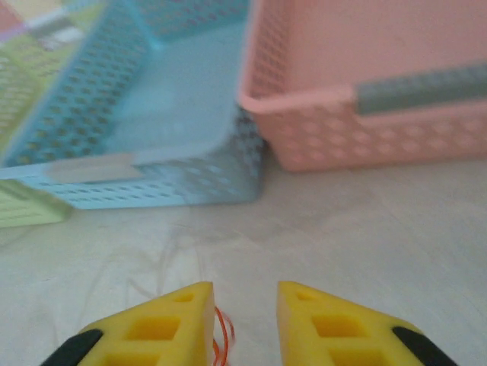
Decreasing the gripper's distance from the blue basket seen at (139, 126) requires a lateral move to the left.
Since the blue basket seen at (139, 126) won't move, the pink plastic basket seen at (345, 56) must go to the left in the image to meet it.
Vertical direction in the photo, the blue basket seen at (139, 126) to the pink plastic basket seen at (345, 56): up.
